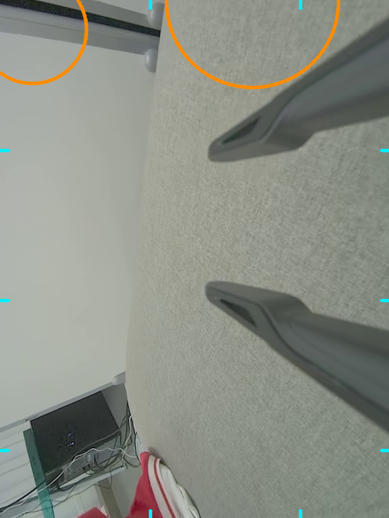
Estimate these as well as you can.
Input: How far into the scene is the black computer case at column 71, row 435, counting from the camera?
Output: approx. 182.7cm
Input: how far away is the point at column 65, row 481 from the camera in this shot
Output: approx. 176.0cm
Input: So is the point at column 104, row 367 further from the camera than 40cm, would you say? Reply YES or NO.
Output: YES
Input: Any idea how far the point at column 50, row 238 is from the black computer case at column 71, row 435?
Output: approx. 162.9cm
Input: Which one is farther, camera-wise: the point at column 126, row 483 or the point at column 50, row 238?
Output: the point at column 126, row 483
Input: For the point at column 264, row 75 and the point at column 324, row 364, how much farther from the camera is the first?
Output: approx. 9.6cm
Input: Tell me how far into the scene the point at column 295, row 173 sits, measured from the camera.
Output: approx. 16.2cm
